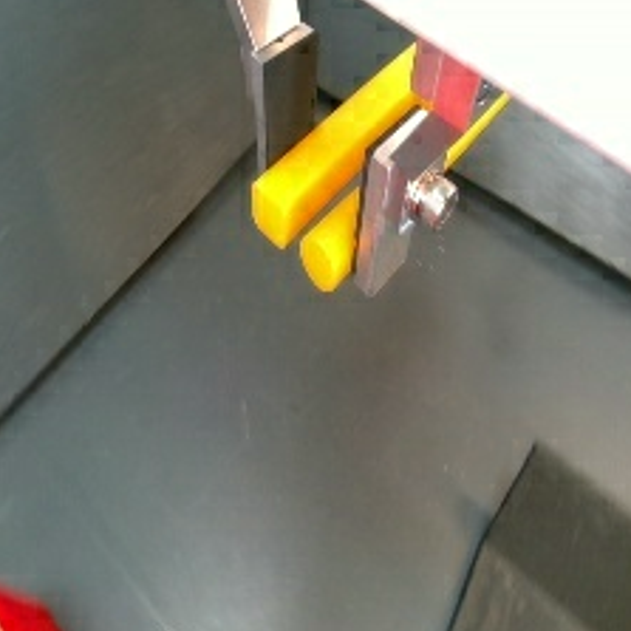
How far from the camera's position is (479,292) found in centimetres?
26.0

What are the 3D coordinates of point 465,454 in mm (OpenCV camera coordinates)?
(73, 51, 219)

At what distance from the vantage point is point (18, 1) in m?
0.208

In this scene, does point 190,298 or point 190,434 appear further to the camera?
point 190,298

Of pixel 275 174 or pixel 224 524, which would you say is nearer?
pixel 275 174

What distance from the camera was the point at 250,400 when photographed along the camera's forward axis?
0.226 meters

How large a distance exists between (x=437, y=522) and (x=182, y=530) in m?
0.116

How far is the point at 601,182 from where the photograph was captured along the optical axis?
25.6 centimetres

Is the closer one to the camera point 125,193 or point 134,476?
point 134,476

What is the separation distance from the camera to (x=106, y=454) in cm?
21.2

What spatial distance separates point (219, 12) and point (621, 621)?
0.310m

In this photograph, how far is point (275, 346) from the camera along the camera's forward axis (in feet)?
0.788

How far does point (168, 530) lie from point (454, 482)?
0.439 feet

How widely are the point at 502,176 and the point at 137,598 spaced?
262mm

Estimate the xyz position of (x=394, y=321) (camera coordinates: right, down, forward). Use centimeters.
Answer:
(4.4, 0.2, 25.0)

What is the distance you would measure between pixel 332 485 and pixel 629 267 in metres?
0.193

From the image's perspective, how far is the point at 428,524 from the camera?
8.04 inches

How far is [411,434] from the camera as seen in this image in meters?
0.222

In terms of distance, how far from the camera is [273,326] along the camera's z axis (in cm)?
24.5

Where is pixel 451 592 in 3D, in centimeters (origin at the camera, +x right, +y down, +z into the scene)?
(5.8, 9.0, 19.3)

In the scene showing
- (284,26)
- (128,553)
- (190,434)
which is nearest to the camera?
(284,26)

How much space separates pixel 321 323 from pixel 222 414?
65mm

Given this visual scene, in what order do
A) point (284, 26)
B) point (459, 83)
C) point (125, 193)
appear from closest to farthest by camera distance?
point (459, 83), point (284, 26), point (125, 193)
